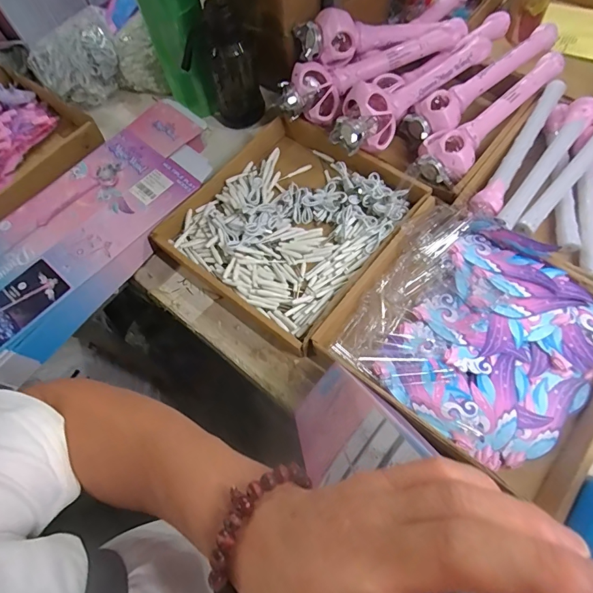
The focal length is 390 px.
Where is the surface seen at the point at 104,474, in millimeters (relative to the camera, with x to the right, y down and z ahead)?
(-127, 117, 259)

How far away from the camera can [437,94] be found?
29.68 inches

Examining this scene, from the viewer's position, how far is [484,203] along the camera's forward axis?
0.683m

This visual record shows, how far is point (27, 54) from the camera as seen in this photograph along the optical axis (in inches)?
38.62

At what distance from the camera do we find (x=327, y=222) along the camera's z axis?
735 millimetres

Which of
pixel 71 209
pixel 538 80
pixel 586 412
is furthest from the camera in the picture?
pixel 538 80

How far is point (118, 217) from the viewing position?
0.683 m

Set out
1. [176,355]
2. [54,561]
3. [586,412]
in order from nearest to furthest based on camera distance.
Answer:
[54,561]
[586,412]
[176,355]

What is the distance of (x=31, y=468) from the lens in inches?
9.23

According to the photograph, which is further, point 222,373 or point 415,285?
point 222,373

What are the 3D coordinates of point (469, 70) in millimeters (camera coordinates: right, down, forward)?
(356, -465, 807)

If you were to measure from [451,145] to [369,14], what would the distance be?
1.379 ft

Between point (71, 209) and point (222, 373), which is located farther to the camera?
point (222, 373)

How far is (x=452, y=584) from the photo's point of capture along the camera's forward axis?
0.124 m

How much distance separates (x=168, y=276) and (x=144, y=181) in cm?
17.6

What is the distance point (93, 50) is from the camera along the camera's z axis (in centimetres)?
86.7

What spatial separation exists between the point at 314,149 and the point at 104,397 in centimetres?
67.7

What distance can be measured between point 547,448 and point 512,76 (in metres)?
0.715

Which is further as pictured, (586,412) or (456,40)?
(456,40)

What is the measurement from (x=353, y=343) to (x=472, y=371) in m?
0.176

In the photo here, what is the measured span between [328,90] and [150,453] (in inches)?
28.22

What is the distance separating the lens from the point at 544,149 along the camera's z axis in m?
0.718

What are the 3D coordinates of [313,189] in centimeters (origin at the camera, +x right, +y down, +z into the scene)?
(3.3, -20.4, 74.9)
